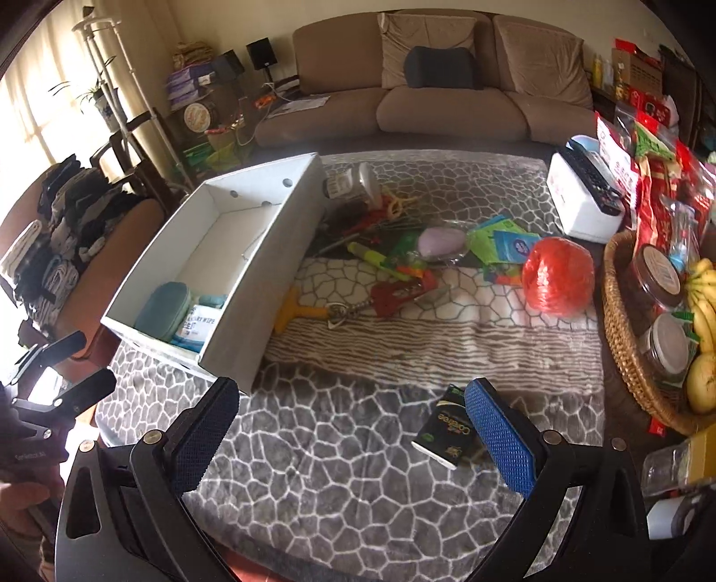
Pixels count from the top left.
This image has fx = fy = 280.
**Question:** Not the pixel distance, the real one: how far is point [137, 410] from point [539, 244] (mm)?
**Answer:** 646 mm

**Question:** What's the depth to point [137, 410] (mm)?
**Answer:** 326 mm

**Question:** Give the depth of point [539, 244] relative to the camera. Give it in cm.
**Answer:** 28.1 cm

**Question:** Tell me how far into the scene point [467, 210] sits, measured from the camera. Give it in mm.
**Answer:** 443 mm

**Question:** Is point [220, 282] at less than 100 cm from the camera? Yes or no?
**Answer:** Yes

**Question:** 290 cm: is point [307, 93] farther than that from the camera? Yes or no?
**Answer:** No

